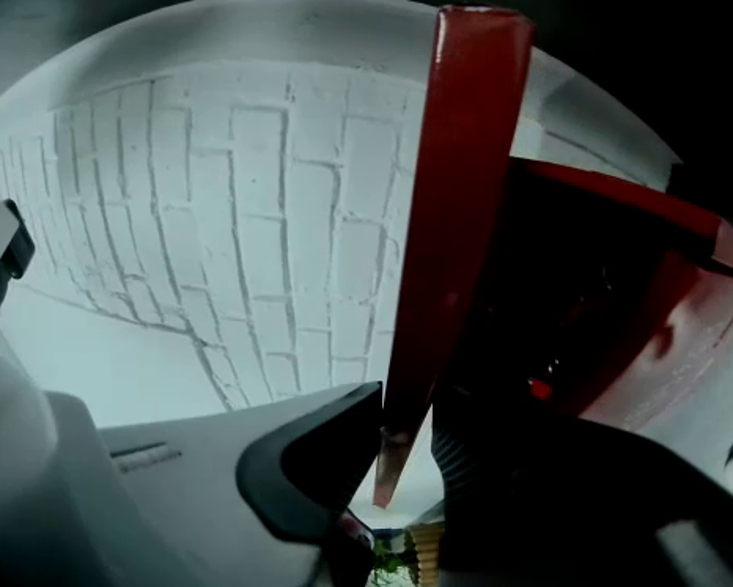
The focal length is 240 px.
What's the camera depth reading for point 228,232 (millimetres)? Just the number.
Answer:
295
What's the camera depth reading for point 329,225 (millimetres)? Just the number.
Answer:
287
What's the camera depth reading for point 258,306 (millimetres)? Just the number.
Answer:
364
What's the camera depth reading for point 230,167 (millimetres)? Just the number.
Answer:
247
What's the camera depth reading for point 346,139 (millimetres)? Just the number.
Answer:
227
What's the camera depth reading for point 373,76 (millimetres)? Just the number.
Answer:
185
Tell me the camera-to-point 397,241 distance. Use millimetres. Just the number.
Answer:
296
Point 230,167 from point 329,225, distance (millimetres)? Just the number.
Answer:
138
